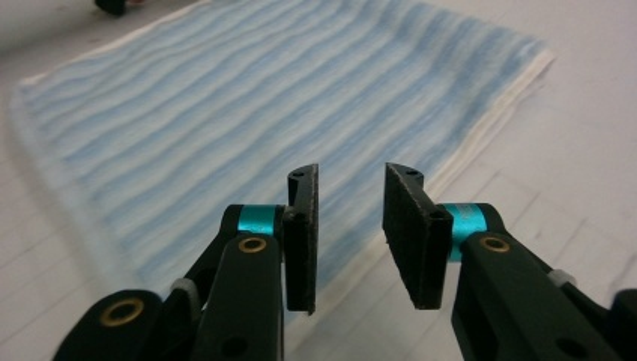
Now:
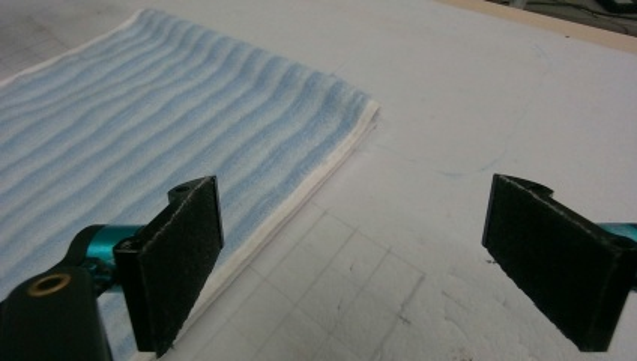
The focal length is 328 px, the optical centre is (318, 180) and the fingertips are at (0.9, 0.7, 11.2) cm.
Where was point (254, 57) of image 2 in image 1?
[395, 4]
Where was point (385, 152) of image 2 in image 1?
[559, 115]
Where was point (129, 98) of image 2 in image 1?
[267, 45]
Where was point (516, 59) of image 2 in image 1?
out of view
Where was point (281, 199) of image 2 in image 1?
[446, 155]
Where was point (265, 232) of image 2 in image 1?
[433, 188]
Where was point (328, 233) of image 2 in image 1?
[504, 195]
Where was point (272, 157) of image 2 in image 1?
[430, 113]
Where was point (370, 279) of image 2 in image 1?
[565, 250]
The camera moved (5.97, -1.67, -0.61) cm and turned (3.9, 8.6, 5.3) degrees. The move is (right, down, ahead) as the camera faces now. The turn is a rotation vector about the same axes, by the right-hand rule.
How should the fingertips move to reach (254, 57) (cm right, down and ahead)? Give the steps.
In image 1: (395, 4)
Lens distortion: small
Corrected for the turn = (395, 4) rotated by (-3.9, -8.6, -5.3) degrees = (328, 31)
Disparity in x = 328 − 254 = 74 px
Pixels from centre = 328 − 318 = 10 px
Depth = (focal length × move right − pixels from centre × move ahead) / disparity = (328 × 5.97 − 10 × (-0.61)) / 74 = (1958.16 − (-6.1)) / 74 = 1964.26 / 74 = 26.5 cm
Right of the camera = (x − centre x) × depth / focal length = (254 − 318) × 26.5 / 328 = -5.2 cm
Down from the camera = (y − centre y) × depth / focal length = (57 − 180) × 26.5 / 328 = -9.9 cm
From the fingertips = (right, down, depth) − fingertips = (-5.2, -9.9, 26.5) − (0.9, 0.7, 11.2) = (-6.1, -10.6, 15.3) cm
If I closed now, would that point be between the fingertips? no
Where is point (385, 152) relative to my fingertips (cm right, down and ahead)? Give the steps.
In image 1: (559, 115)
Lens distortion: small
Corrected for the turn = (559, 115) rotated by (-3.9, -8.6, -5.3) degrees = (483, 125)
Disparity in x = 483 − 385 = 98 px
Pixels from centre = 483 − 318 = 165 px
Depth = (focal length × move right − pixels from centre × move ahead) / disparity = (328 × 5.97 − 165 × (-0.61)) / 98 = (1958.16 − (-100.65)) / 98 = 2058.81 / 98 = 21.0 cm
Right of the camera = (x − centre x) × depth / focal length = (385 − 318) × 21.0 / 328 = 4.3 cm
Down from the camera = (y − centre y) × depth / focal length = (152 − 180) × 21.0 / 328 = -1.8 cm
From the fingertips = (right, down, depth) − fingertips = (4.3, -1.8, 21.0) − (0.9, 0.7, 11.2) = (3.4, -2.5, 9.8) cm
If I closed now, would that point be between the fingertips? no
